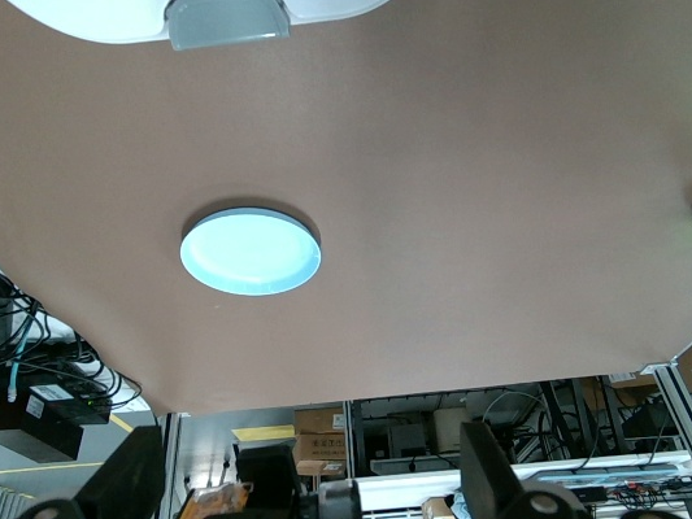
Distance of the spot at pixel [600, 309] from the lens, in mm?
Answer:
Roughly 897 mm
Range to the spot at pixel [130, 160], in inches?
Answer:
Roughly 21 in
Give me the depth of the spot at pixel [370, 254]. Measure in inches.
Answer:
Roughly 28 in
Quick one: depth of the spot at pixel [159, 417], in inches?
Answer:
Roughly 49 in
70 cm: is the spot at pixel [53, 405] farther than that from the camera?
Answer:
Yes
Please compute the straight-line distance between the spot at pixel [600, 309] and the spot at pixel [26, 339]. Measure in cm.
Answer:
Roughly 98 cm
